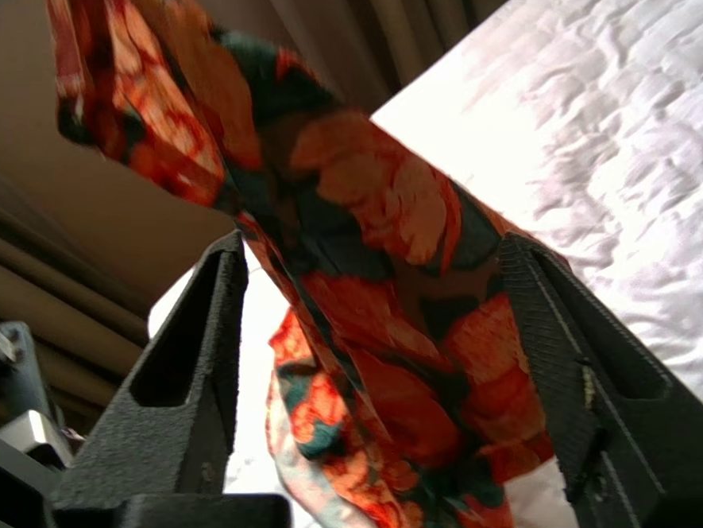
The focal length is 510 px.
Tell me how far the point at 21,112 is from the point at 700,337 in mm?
1537

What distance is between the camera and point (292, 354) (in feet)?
2.58

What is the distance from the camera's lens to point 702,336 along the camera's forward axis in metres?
0.57

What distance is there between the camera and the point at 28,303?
141.8 centimetres

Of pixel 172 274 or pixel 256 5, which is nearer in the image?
pixel 256 5

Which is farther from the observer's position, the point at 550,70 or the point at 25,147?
the point at 25,147

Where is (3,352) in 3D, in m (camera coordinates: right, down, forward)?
(-0.487, 0.124, 0.694)

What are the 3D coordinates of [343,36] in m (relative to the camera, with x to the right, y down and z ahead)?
(-0.030, -0.755, 1.700)

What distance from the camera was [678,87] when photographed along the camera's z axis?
2.535 ft

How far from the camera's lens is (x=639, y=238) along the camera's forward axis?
668 mm

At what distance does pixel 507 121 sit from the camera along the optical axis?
87.7cm

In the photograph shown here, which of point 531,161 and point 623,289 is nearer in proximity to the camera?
point 623,289

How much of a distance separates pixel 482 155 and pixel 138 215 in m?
1.20

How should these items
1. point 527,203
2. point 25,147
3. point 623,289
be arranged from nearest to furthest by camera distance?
point 623,289
point 527,203
point 25,147

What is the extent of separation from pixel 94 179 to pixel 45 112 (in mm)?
233

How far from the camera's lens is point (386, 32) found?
5.531 ft

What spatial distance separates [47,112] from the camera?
1.33 meters

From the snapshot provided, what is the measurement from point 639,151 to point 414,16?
44.55 inches

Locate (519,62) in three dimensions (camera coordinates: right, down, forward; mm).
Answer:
(305, -368, 945)

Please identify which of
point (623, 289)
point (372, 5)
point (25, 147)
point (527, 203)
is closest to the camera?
point (623, 289)

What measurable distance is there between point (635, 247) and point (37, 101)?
4.690ft

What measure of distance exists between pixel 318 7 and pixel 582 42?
977mm

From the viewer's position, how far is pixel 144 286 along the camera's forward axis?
175.5 cm
